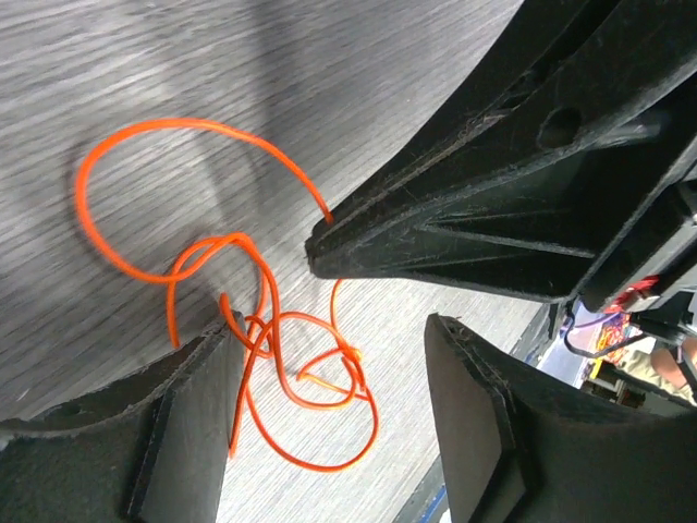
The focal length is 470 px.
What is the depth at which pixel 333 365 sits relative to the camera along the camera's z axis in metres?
0.21

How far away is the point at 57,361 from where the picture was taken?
0.11 m

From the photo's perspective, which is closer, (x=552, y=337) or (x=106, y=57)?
(x=106, y=57)

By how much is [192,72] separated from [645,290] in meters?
0.13

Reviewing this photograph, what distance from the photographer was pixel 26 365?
10.8 cm

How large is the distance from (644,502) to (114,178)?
11.5cm

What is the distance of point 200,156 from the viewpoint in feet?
0.41

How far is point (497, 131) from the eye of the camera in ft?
0.35

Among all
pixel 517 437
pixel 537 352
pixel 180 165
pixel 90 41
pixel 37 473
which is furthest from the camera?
pixel 537 352

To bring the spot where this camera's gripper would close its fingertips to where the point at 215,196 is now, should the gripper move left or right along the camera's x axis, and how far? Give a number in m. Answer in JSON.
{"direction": "left", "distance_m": 0.035}

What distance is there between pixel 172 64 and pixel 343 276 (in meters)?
0.07

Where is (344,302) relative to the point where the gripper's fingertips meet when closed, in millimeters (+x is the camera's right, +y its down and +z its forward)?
(1, -1, 54)

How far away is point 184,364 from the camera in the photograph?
97mm

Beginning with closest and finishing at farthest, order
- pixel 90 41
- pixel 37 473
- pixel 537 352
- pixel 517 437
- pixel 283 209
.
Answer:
pixel 37 473 < pixel 517 437 < pixel 90 41 < pixel 283 209 < pixel 537 352

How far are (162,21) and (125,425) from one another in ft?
0.29

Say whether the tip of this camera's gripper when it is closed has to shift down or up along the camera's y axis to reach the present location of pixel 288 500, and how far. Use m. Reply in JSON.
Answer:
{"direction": "down", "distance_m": 0.094}

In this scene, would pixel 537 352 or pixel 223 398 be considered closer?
pixel 223 398

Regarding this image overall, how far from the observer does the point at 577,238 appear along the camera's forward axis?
0.12 metres

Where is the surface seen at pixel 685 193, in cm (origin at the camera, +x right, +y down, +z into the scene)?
(7.4, -1.5, 10.2)

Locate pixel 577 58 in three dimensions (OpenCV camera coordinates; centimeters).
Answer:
(4.5, -4.0, 9.2)

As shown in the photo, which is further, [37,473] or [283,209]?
[283,209]

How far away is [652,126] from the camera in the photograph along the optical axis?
9.5cm

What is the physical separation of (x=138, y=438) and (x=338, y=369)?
0.506 feet

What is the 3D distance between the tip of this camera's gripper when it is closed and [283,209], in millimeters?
41

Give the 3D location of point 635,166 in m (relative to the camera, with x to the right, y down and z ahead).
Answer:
(0.064, -0.021, 0.104)

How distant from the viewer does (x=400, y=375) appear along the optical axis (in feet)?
0.90
